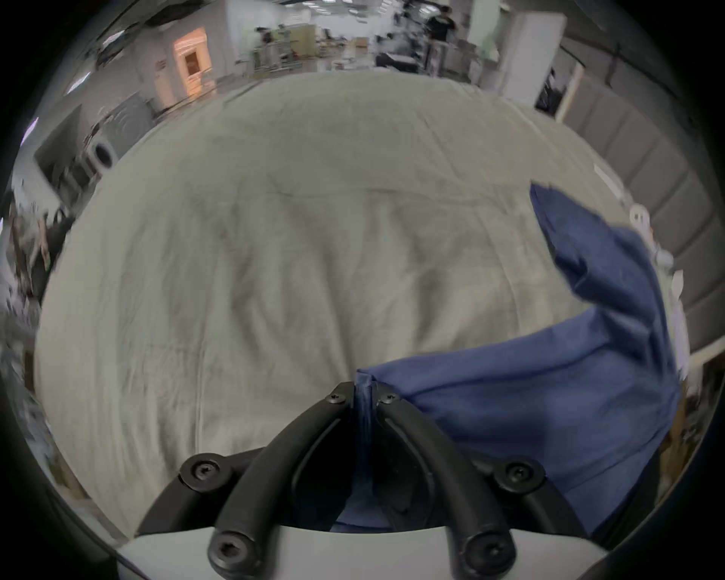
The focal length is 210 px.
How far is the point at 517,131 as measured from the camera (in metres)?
0.235

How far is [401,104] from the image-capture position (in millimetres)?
241
